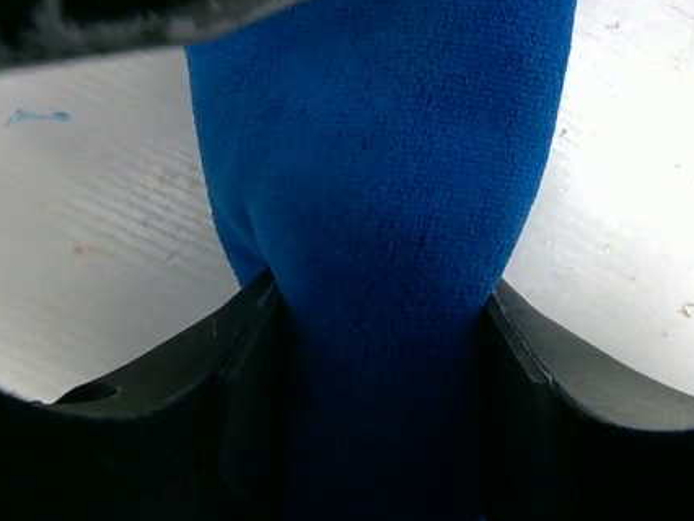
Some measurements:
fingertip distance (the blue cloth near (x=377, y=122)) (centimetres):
5
